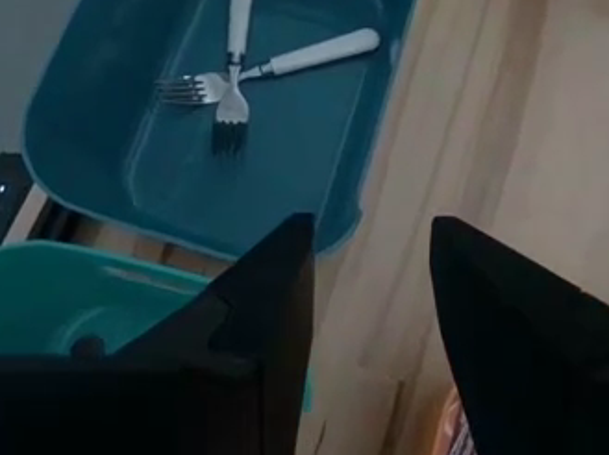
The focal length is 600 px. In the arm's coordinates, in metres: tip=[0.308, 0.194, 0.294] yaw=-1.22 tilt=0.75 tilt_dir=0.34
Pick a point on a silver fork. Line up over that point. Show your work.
Silver fork: pixel (228, 132)
Where the gripper would land: (345, 356)
Offset right in the image: about -0.082 m
Offset up in the image: about 0.151 m
Image right, in the arm's axes = (cos(yaw), sin(yaw)) = (cos(-1.22), sin(-1.22)) = (0.344, -0.939)
Image up, in the arm's axes = (-sin(yaw), cos(yaw)) = (0.939, 0.344)
Move = offset right * image right + offset up * image up = -0.082 * (0.344, -0.939) + 0.151 * (0.939, 0.344) = (0.114, 0.129) m
New position = tip + move = (0.308, 0.194) + (0.114, 0.129) = (0.422, 0.323) m
Distance to move = sqrt(0.114^2 + 0.129^2) = 0.172 m
Lined up to begin with (within 0.02 m)? 0.172 >= 0.02, so no
